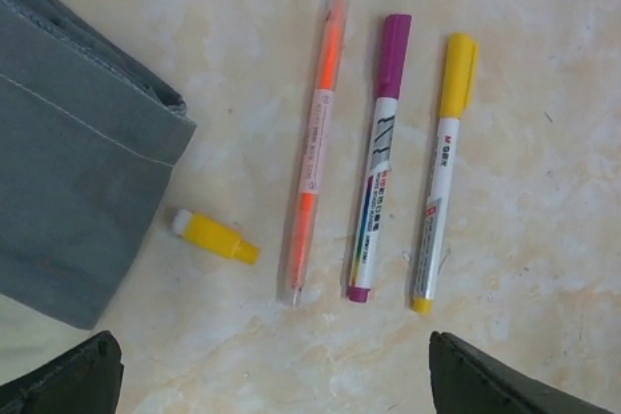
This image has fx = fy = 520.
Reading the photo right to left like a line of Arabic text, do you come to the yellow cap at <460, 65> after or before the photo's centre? Before.
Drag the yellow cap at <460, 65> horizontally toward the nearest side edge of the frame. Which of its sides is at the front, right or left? Right.
